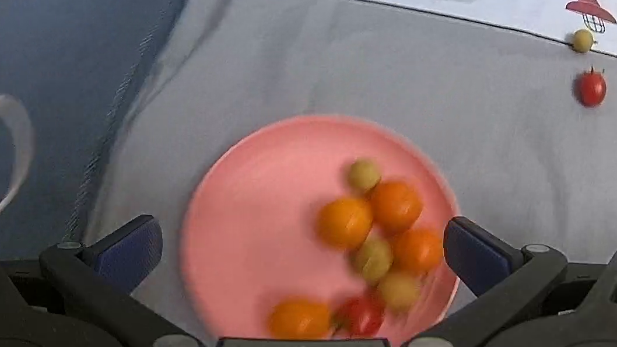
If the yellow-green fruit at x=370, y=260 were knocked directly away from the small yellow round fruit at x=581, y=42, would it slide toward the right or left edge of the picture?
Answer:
left
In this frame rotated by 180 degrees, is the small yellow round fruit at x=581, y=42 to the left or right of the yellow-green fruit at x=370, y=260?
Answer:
left
